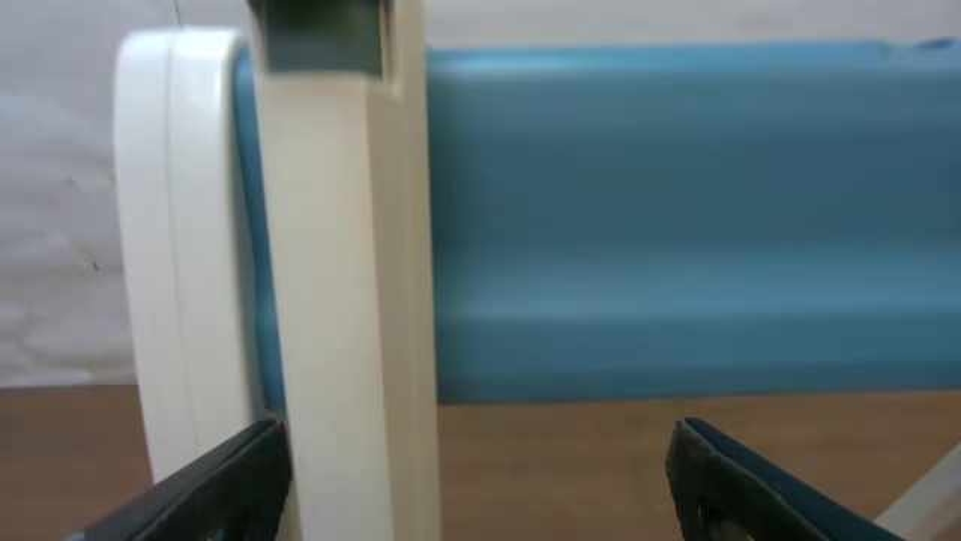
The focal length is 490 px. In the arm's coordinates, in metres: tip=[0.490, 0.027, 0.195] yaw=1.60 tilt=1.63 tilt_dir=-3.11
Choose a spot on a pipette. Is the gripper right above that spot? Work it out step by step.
Pipette: at (353, 286)
Going straight down, the gripper lands at: (479, 424)
Error right in the image: about -0.018 m
Error up in the image: about -0.008 m, after correcting for the viewing angle (in raw pixels, the point is above the landing spot)
Image right, in the arm's axes = (cos(yaw), sin(yaw)) = (cos(1.60), sin(1.60)) = (-0.029, 1.000)
Image up, in the arm's axes = (-sin(yaw), cos(yaw)) = (-1.000, -0.029)
Move = error right * image right + error up * image up = -0.018 * (-0.029, 1.000) + (-0.008) * (-1.000, -0.029) = (0.009, -0.018) m
New position = tip + move = (0.490, 0.027) + (0.009, -0.018) = (0.499, 0.009) m
Distance to move = sqrt(0.009^2 + (-0.018)^2) = 0.02012 m
Lined up (within 0.02 m)? 0.02012 >= 0.02, so no
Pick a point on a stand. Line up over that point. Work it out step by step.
Stand: at (182, 226)
Going straight down, the gripper lands at: (479, 424)
Error right in the image: about -0.053 m
Error up in the image: about 0.007 m
Image right, in the arm's axes = (cos(yaw), sin(yaw)) = (cos(1.60), sin(1.60)) = (-0.029, 1.000)
Image up, in the arm's axes = (-sin(yaw), cos(yaw)) = (-1.000, -0.029)
Move = error right * image right + error up * image up = -0.053 * (-0.029, 1.000) + 0.007 * (-1.000, -0.029) = (-0.005, -0.053) m
New position = tip + move = (0.490, 0.027) + (-0.005, -0.053) = (0.485, -0.026) m
Distance to move = sqrt((-0.005)^2 + (-0.053)^2) = 0.053 m
Lined up before moving (within 0.02 m)? 0.053 >= 0.02, so no
